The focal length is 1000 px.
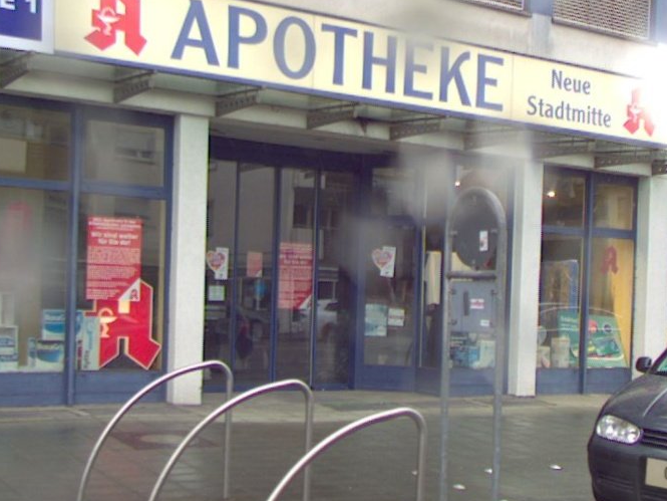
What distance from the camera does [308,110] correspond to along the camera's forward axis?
11494 millimetres

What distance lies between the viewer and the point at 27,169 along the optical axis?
12.1m

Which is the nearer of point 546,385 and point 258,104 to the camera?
point 258,104

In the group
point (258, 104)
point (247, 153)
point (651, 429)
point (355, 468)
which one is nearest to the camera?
point (651, 429)

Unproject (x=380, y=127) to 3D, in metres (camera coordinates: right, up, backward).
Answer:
(0.55, 1.41, -12.06)

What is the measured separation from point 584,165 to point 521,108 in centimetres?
166

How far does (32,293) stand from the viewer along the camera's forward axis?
12.1 meters

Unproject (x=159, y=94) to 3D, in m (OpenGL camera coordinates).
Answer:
(-1.84, 1.58, -10.53)

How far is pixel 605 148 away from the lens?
554 inches

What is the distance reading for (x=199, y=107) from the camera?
10811 mm

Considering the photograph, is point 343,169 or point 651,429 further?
point 343,169

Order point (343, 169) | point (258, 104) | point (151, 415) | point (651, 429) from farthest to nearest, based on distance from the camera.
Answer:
point (343, 169), point (258, 104), point (151, 415), point (651, 429)

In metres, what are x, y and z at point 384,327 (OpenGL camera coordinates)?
(0.67, -1.00, -13.40)

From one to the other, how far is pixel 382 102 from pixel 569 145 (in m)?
2.97

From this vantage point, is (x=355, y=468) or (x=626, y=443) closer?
(x=626, y=443)

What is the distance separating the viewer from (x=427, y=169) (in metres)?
13.3

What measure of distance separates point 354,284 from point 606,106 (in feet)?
13.5

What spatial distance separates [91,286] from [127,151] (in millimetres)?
3798

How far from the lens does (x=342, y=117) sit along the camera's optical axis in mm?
11731

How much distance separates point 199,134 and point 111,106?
3.22 feet

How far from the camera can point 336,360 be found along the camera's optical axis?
1330cm

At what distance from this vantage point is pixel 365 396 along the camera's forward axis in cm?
1217

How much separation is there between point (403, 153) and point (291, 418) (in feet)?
15.3
